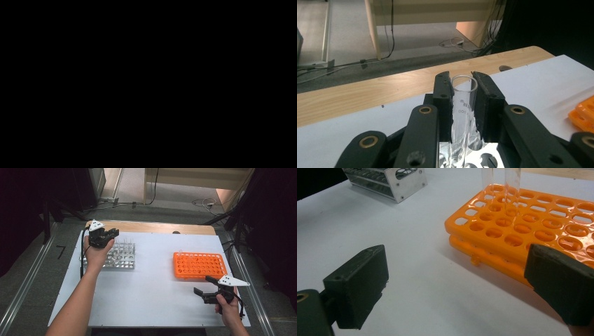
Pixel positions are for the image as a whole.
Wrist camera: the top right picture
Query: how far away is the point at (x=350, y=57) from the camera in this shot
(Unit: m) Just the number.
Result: 1.51
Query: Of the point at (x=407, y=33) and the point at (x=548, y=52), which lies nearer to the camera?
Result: point at (x=548, y=52)
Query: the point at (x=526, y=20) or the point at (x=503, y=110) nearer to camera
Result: point at (x=503, y=110)
